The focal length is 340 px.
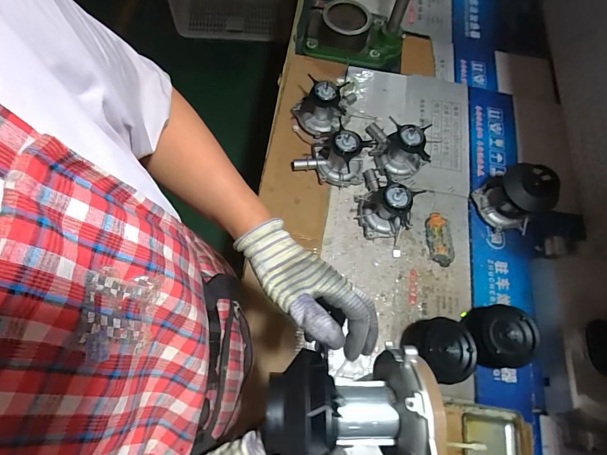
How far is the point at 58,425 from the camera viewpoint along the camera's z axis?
0.155m

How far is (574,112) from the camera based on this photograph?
0.835m

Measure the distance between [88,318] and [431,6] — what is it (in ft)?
3.983

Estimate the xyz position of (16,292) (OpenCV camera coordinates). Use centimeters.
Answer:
(-11.7, 2.7, 13.8)

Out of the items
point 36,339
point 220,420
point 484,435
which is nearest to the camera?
point 36,339

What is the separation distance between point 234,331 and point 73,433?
0.218 meters

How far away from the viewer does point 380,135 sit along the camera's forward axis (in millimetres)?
792

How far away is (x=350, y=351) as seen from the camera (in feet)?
1.052

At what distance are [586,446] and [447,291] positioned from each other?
329 mm

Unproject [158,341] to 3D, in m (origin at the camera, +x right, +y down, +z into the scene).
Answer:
(-0.090, 0.070, 0.209)

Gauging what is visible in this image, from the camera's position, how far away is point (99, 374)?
6.64 inches

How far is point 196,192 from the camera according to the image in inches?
13.27

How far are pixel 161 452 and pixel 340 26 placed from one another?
0.943 meters

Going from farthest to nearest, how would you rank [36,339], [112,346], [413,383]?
[413,383] → [112,346] → [36,339]

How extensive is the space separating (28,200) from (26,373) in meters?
0.074

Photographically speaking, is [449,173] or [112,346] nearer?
[112,346]

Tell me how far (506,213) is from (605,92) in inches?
14.92

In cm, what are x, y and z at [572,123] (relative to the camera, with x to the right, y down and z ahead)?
(66.8, -25.9, 83.9)

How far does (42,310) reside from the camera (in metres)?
0.145

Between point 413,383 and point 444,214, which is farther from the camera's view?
point 444,214

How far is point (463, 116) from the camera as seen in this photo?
0.859m

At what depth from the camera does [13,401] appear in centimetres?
14.2
